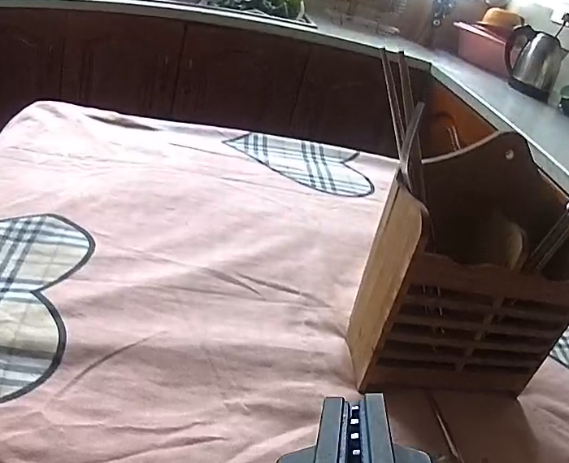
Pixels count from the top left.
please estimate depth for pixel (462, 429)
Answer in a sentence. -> That's 0.318 m.
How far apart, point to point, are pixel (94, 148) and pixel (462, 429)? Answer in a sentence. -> I'd say 0.490 m.
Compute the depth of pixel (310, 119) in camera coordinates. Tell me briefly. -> 1.459 m.
